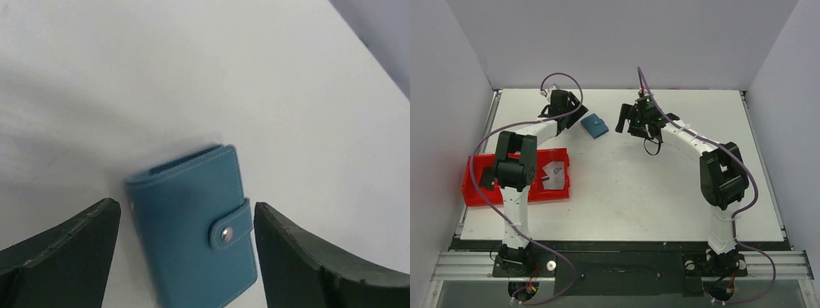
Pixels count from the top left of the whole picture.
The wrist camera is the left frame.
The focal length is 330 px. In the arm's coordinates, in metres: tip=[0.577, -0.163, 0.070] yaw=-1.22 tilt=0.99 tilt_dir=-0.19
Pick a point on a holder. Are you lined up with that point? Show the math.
Holder: pixel (195, 242)
Where the gripper would land, going straight down: (148, 197)
Error right in the image: about 0.031 m
Error up in the image: about -0.031 m
Image right, in the arm's axes = (cos(yaw), sin(yaw)) = (cos(-1.22), sin(-1.22)) = (0.344, -0.939)
Image up, in the arm's axes = (-sin(yaw), cos(yaw)) = (0.939, 0.344)
Move = error right * image right + error up * image up = 0.031 * (0.344, -0.939) + (-0.031) * (0.939, 0.344) = (-0.018, -0.040) m
Goal = tip + move = (0.577, -0.163) + (-0.018, -0.040) = (0.559, -0.203) m
Length of the move = sqrt((-0.018)^2 + (-0.040)^2) = 0.044 m
Lined up (within 0.02 m)? 0.044 >= 0.02, so no
